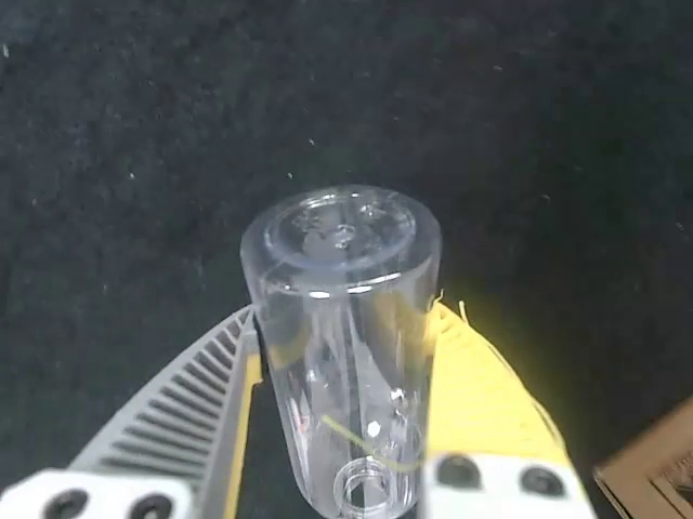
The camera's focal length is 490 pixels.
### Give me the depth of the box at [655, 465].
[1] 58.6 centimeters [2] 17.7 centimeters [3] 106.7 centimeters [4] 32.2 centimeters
2

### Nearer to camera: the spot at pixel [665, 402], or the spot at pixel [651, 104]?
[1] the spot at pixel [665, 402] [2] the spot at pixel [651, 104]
2

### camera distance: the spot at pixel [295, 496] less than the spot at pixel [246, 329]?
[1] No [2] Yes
1

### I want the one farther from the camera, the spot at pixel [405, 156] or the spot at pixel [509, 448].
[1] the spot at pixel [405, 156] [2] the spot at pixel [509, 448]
1

